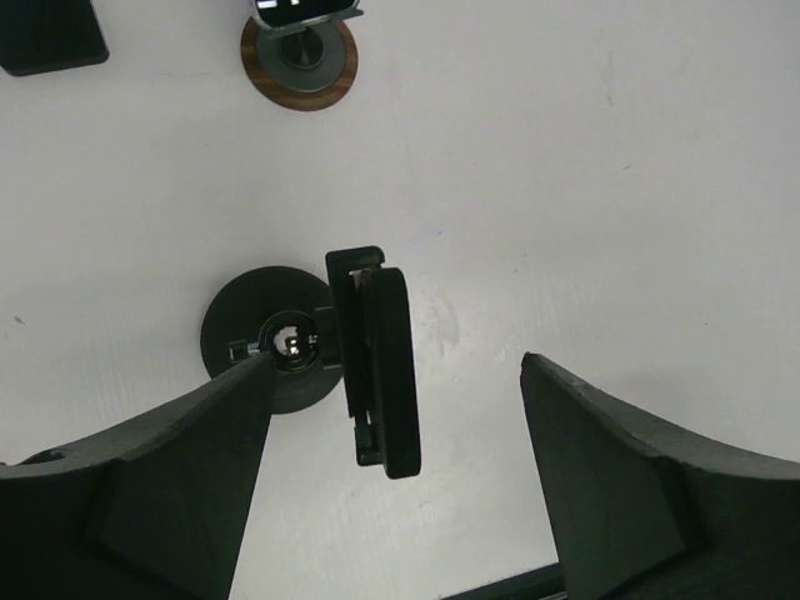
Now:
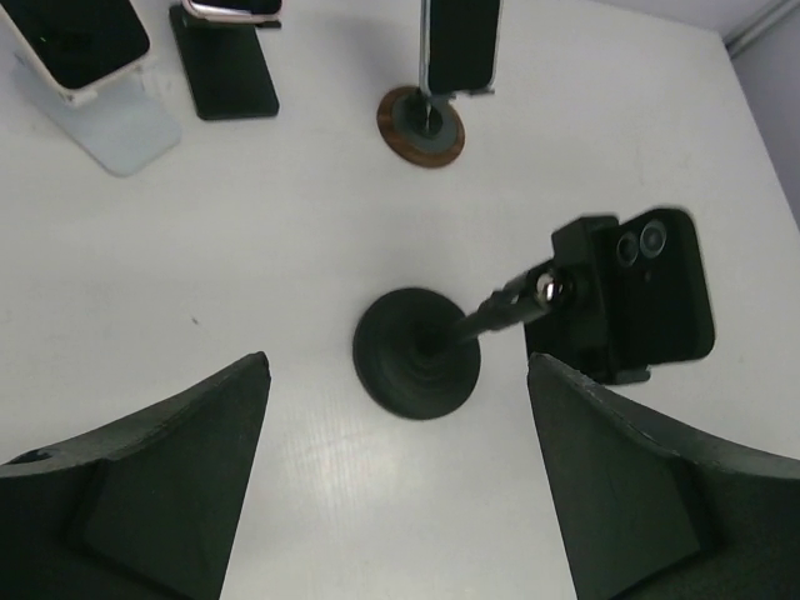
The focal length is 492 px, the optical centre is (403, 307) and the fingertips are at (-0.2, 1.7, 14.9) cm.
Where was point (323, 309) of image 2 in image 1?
[167, 298]
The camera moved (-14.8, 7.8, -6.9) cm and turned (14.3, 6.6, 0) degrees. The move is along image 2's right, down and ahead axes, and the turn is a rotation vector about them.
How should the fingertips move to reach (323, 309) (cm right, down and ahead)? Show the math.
Match in image 1: (167, 298)
Lens distortion: small
Corrected for the turn = (167, 298) rotated by (-14.3, -6.6, 0) degrees = (85, 427)
Parallax in x = 85 - 323 = -238 px
Pixels from centre = 85 - 403 = -318 px
Depth = (focal length · move right - pixels from centre · move ahead) / parallax = (492 · (-14.8) - (-318) · (-6.9)) / (-238) = (-7281.6 - 2194.2) / (-238) = -9475.8 / (-238) = 39.8 cm
Right of the camera = (x - centre x) · depth / focal length = (323 - 403) · 39.8 / 492 = -6.5 cm
Down from the camera = (y - centre y) · depth / focal length = (309 - 307) · 39.8 / 492 = 0.2 cm
From the fingertips = (right, down, depth) - fingertips = (-6.5, 0.2, 39.8) - (-0.2, 1.7, 14.9) = (-6.3, -1.5, 24.9) cm
Is that point where the fingertips would close? no
